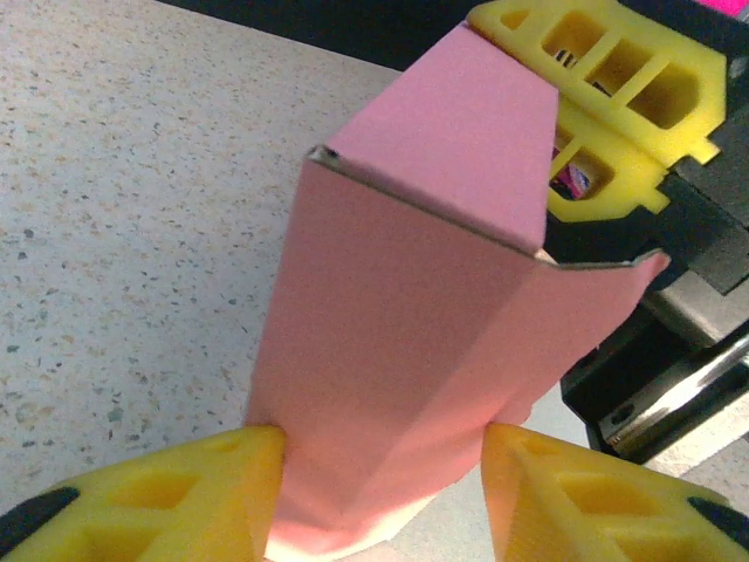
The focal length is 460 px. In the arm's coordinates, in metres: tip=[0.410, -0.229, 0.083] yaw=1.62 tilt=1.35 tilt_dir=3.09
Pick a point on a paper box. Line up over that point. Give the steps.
Paper box: pixel (410, 294)
Going straight down, the gripper lands at: (380, 447)
Gap right in the image ≈ -0.016 m, after correcting for the viewing angle (in raw pixels, the point is right of the landing spot)
Gap up in the image ≈ -0.006 m, after correcting for the viewing angle (in raw pixels, the point is above the landing spot)
Image right, in the arm's axes = (cos(yaw), sin(yaw)) = (cos(1.62), sin(1.62)) = (-0.049, 0.999)
Image up, in the arm's axes = (-sin(yaw), cos(yaw)) = (-0.999, -0.049)
Move = gap right × image right + gap up × image up = -0.016 × (-0.049, 0.999) + (-0.006) × (-0.999, -0.049) = (0.007, -0.016) m
New position = tip + move = (0.410, -0.229) + (0.007, -0.016) = (0.417, -0.245) m
Distance to move = √(0.007² + (-0.016)²) = 0.017 m
Lined up before the move (within 0.02 m)? 0.017 < 0.02, so yes
